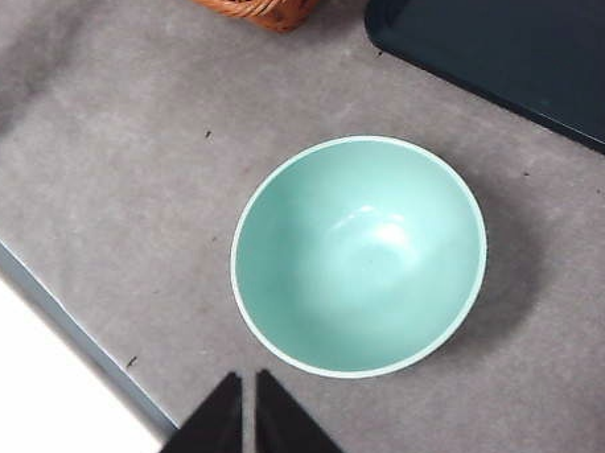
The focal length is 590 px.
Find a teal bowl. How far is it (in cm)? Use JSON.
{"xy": [357, 255], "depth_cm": 33.4}
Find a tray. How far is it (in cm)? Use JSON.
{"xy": [540, 27], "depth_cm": 33.5}
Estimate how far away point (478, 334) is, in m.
0.300
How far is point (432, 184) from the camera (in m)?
0.294
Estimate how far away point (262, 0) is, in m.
0.342
